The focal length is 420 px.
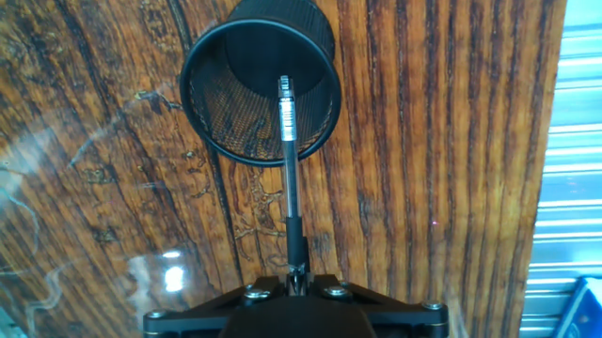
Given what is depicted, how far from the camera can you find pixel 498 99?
33.1 cm

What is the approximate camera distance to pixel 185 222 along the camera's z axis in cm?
42.2

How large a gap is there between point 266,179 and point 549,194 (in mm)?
253

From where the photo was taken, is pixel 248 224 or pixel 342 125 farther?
pixel 248 224

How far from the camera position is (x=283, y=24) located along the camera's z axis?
0.22 metres

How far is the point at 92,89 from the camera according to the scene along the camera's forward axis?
0.35 meters

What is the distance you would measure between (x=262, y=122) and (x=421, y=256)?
0.699 ft

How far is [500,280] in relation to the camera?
0.44m

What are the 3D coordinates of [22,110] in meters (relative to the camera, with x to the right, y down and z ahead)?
(-0.238, -0.046, 0.360)

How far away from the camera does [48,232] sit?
440mm

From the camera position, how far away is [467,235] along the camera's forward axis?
0.41 m

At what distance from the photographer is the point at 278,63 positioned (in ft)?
1.05

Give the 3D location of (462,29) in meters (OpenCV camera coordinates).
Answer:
(0.113, -0.097, 0.304)

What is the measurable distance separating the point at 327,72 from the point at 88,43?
20.6cm

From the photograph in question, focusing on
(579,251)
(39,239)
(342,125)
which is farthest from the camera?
(39,239)

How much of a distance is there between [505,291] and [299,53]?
0.34 meters

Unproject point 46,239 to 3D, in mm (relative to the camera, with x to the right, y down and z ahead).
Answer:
(-269, 78, 447)

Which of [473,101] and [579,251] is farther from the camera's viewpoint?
[579,251]

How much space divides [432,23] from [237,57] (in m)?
0.14

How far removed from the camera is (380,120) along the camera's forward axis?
34.7 centimetres

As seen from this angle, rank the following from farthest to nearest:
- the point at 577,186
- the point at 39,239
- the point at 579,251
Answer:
the point at 39,239 > the point at 579,251 > the point at 577,186

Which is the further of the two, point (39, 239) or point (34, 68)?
point (39, 239)

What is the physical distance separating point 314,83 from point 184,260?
0.25 meters
